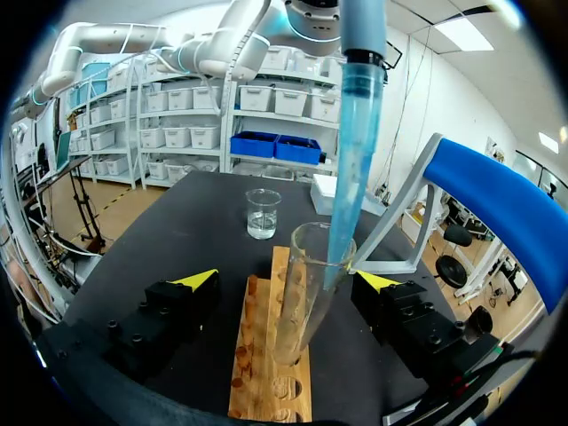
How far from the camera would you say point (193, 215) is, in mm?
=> Depth: 399 mm.
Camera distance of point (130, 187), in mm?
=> Somewhere near 1870 mm.
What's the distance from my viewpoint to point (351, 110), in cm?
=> That's 6.3 cm.
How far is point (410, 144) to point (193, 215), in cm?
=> My estimate is 275.3 cm.
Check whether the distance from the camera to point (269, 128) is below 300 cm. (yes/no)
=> Yes
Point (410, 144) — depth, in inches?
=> It's 83.5 in away.
